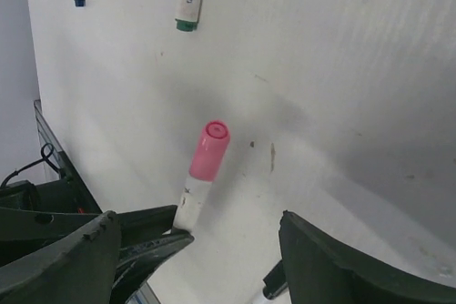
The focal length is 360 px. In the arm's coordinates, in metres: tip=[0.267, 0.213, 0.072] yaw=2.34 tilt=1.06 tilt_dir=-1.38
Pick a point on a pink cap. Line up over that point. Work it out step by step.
Pink cap: at (215, 136)
Going straight down, the gripper lands at: (293, 187)
Gap right in the image ≈ -0.003 m
Gap up in the image ≈ 0.033 m
Image right, in the arm's axes = (cos(yaw), sin(yaw)) = (cos(2.34), sin(2.34)) = (-0.696, 0.718)
Image up, in the arm's axes = (-sin(yaw), cos(yaw)) = (-0.718, -0.696)
Move = gap right * image right + gap up * image up = -0.003 * (-0.696, 0.718) + 0.033 * (-0.718, -0.696) = (-0.022, -0.025) m
New position = tip + move = (0.267, 0.213) + (-0.022, -0.025) = (0.245, 0.188) m
Distance to move = sqrt((-0.022)^2 + (-0.025)^2) = 0.033 m
Already lined up (within 0.02 m)? 0.033 >= 0.02, so no
